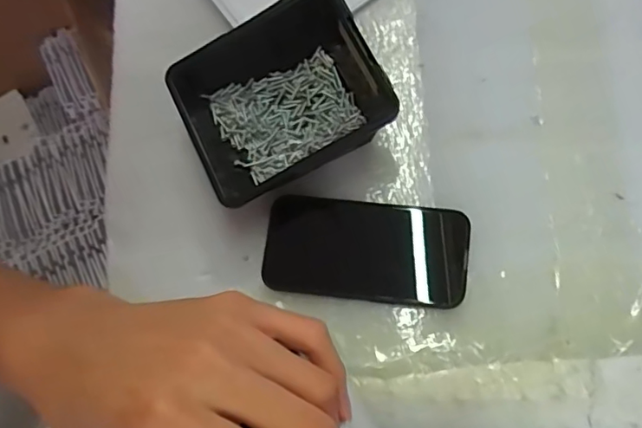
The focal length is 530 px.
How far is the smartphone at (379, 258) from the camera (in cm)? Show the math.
Opposite edges: (265, 243), (468, 263)
True size parallel to the image plane ≈ 15.2 cm
Size in pixels = √((468 - 265)² + (263 - 243)²) = 204 px
Depth = focal length × true size / size in pixels = 530 × 15.2 / 204 = 39.5 cm
